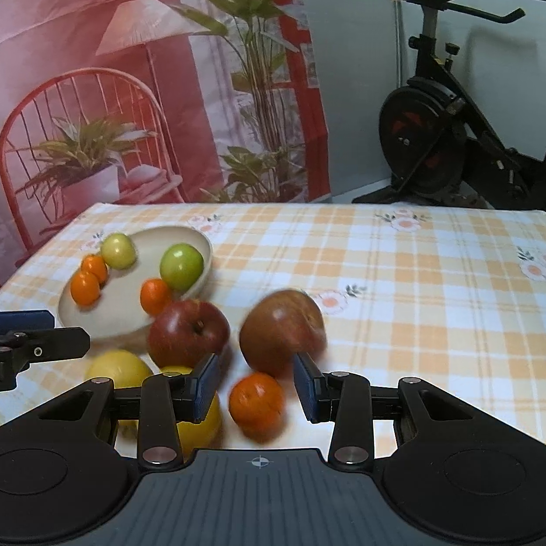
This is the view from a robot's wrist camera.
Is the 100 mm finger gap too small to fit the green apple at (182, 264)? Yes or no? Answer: No
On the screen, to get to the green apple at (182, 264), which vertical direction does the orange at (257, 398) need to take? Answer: up
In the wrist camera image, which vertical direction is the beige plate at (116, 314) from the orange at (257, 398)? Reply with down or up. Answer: up
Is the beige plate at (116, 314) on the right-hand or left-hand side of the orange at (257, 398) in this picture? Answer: left
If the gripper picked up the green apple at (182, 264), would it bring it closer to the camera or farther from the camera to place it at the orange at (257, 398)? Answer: closer
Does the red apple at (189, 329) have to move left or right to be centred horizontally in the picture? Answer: right
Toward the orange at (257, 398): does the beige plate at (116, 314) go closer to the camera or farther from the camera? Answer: closer
